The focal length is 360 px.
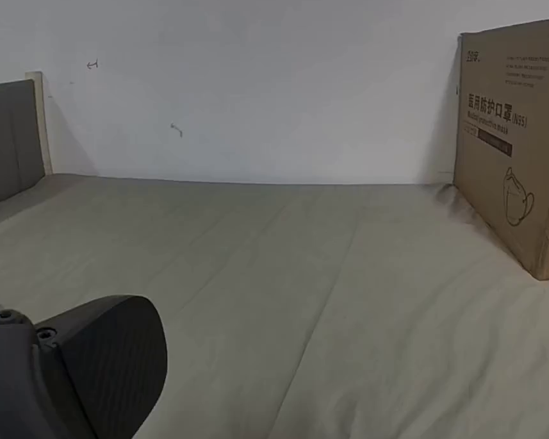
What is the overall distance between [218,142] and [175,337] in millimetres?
767

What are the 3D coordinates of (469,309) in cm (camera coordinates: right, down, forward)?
(30.6, 16.3, 53.8)

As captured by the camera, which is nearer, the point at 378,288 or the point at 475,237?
the point at 378,288

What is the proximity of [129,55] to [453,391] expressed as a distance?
1.258 metres

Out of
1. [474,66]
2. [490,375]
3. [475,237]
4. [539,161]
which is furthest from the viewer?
[474,66]

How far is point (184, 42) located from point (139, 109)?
0.278 meters

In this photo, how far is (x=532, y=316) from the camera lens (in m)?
0.484

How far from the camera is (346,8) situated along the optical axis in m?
0.941

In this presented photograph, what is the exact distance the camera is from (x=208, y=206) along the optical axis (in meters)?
1.014

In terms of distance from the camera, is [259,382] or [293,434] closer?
[293,434]

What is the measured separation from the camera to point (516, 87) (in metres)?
0.614

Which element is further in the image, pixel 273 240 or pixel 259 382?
pixel 273 240

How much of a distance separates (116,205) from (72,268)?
353 mm

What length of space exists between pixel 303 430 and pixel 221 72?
100.4 cm

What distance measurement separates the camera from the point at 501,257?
0.661 m

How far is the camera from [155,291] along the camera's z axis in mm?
647

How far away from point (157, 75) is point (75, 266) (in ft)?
2.291

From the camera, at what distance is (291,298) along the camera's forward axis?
622mm

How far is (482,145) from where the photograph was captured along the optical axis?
2.731 feet

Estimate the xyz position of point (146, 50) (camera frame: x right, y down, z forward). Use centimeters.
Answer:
(-45.1, -52.3, 109.2)

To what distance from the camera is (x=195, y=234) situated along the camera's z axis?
859 mm

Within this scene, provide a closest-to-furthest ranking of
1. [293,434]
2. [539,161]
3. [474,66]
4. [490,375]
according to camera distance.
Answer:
[293,434] → [490,375] → [539,161] → [474,66]

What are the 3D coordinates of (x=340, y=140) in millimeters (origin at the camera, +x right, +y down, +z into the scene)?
(205, -248, 1112)
